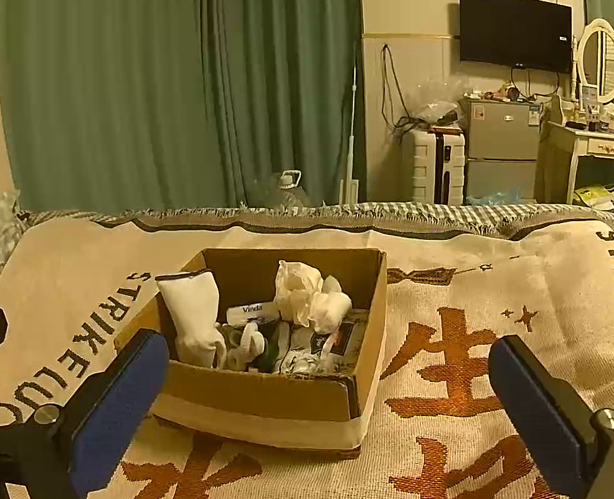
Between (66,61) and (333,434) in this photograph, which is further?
(66,61)

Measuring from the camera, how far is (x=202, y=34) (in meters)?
1.92

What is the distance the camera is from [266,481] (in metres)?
0.28

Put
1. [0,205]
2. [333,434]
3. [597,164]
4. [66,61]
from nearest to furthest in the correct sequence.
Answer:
[333,434] < [0,205] < [66,61] < [597,164]

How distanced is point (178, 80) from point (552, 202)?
2.11m

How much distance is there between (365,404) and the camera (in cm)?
28.5

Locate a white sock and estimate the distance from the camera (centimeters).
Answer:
(194, 309), 36.5 centimeters

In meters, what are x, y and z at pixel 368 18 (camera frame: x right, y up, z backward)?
(0.332, 1.294, -1.861)

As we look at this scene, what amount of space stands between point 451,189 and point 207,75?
4.974ft

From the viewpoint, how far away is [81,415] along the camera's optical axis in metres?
0.07

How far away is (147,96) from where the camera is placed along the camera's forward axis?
148.7 centimetres

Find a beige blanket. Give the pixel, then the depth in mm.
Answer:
(456, 490), 247 mm

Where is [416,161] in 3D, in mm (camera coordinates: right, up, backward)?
(525, 418, -1755)

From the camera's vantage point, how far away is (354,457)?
11.45 inches

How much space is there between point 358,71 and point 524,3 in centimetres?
107.0

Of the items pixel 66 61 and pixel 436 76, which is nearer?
pixel 66 61

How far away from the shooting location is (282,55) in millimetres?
2040

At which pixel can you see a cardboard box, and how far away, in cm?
(269, 400), 26.6 cm

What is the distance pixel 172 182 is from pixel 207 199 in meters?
0.41

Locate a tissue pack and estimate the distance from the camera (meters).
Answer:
(253, 314), 0.371 meters

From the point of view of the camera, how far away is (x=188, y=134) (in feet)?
6.27
